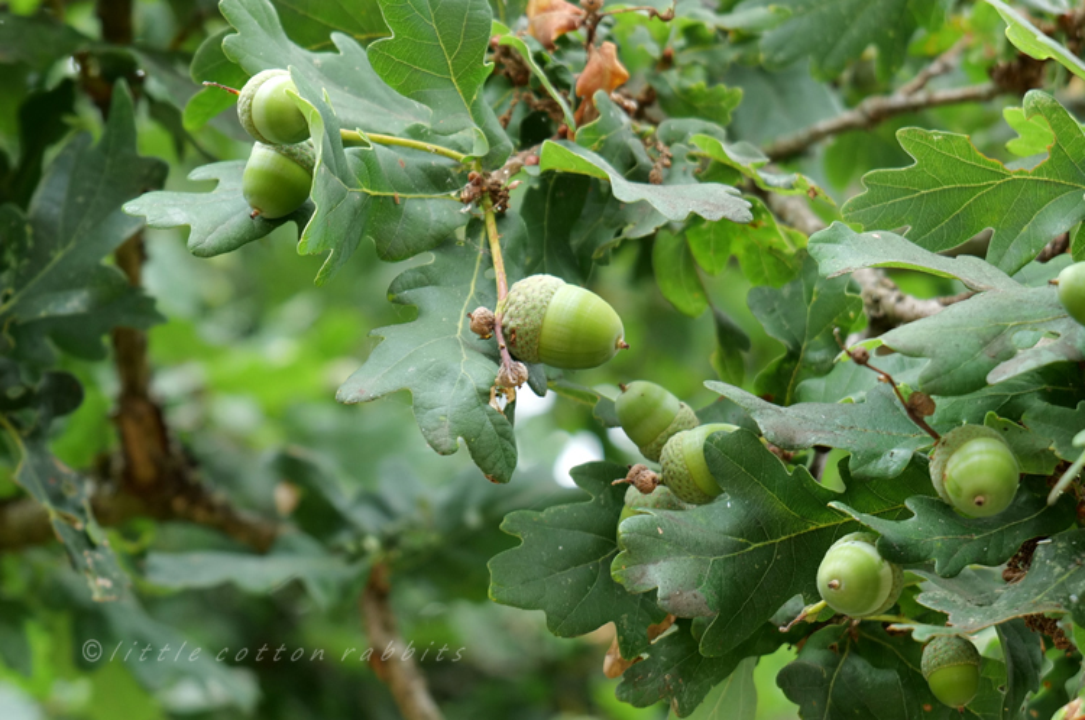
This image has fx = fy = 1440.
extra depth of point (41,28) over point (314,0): 59 millimeters.
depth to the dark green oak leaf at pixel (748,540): 281 millimeters.
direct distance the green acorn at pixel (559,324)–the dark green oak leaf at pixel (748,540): 57 millimeters.
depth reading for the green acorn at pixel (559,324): 275 millimeters.
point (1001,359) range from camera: 253 millimeters.
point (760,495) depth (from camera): 282 millimeters.
